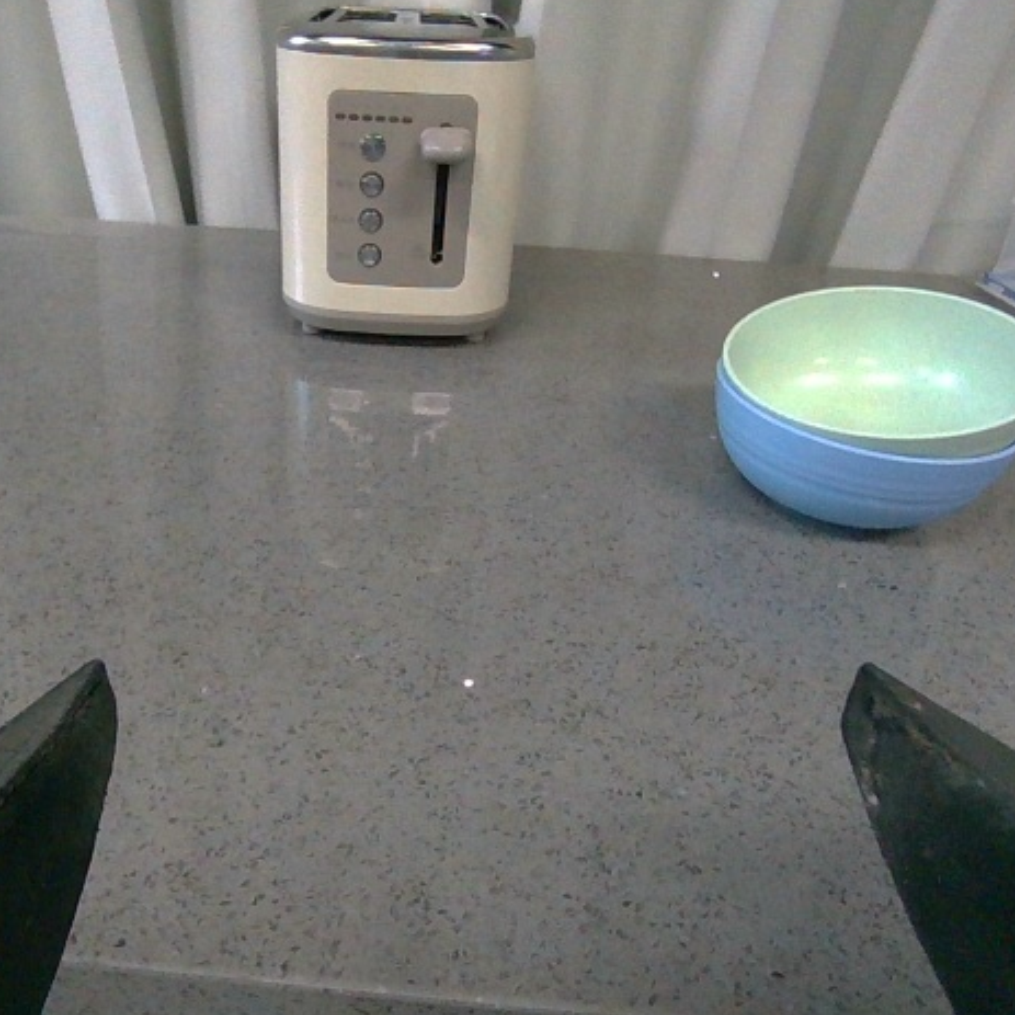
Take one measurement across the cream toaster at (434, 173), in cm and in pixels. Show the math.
Actual size ≈ 14.3 cm
Edges: (278, 166), (519, 177)
Apparent size = √((519 − 278)² + (177 − 166)²) = 241 px
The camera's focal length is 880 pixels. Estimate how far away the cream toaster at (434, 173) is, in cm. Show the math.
Distance = focal length × actual size / apparent size = 880 × 14.3 / 241 = 52.2 cm
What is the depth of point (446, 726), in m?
0.30
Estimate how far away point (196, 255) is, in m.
0.73
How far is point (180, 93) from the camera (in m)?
0.75
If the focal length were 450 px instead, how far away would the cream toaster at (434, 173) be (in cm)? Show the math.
Distance = focal length × actual size / apparent size = 450 × 14.3 / 241 = 26.7 cm
